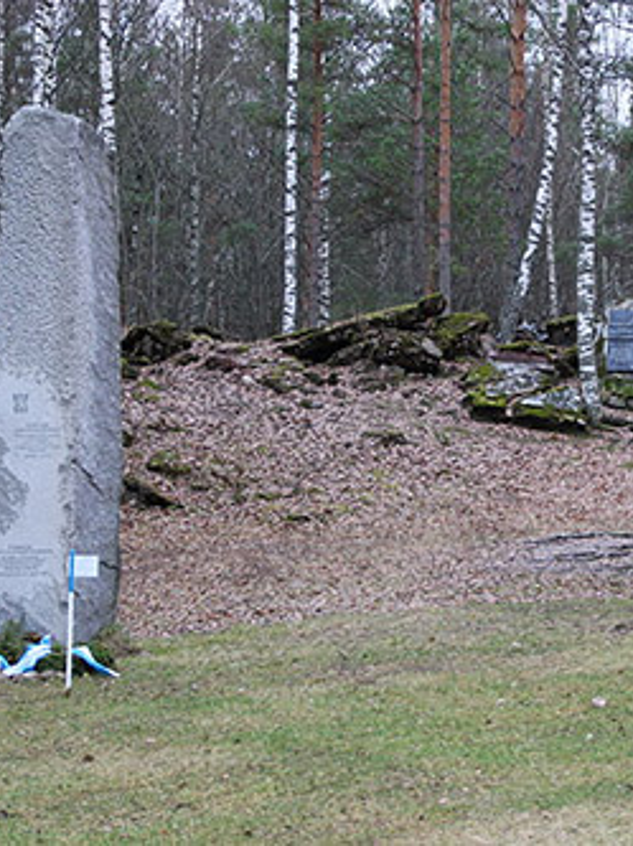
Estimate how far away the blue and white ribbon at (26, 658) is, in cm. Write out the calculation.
Endpoints: (49, 636), (11, 676)
Physical size ≈ 38.0 cm
Size in pixels = √((49 − 11)² + (676 − 636)²) = 55 px
Focal length ≈ 1080 px
Distance = focal length × physical size ÷ size in pixels = 1080 × 38.0 ÷ 55 = 746.2 cm
